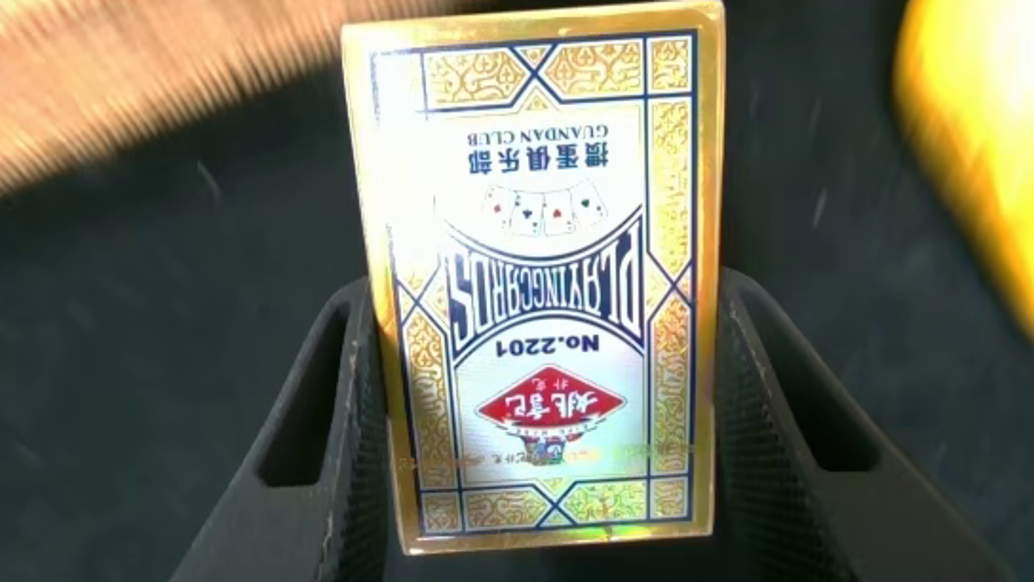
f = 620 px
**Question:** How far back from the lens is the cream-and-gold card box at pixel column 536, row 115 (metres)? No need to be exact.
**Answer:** 0.09 m

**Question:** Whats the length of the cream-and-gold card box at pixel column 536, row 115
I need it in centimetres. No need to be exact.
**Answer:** 9 cm

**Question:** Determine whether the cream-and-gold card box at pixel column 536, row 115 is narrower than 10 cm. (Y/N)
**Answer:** Y

